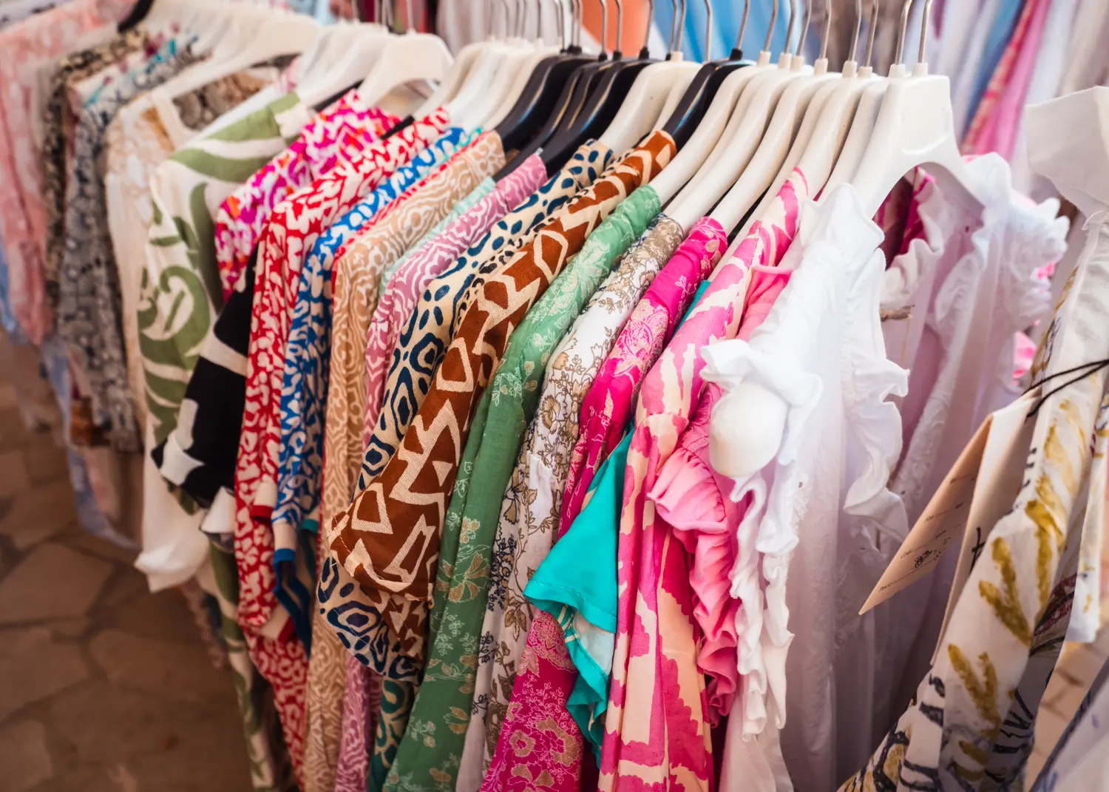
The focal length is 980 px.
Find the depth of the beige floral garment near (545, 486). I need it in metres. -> Somewhere near 0.960 metres.
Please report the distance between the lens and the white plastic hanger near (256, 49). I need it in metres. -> About 1.639 metres.
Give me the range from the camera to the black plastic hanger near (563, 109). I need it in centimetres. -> Approximately 129.7 centimetres.
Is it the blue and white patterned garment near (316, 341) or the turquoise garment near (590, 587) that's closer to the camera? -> The turquoise garment, I think.
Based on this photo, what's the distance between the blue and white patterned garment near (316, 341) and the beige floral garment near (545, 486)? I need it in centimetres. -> ~42.4 centimetres
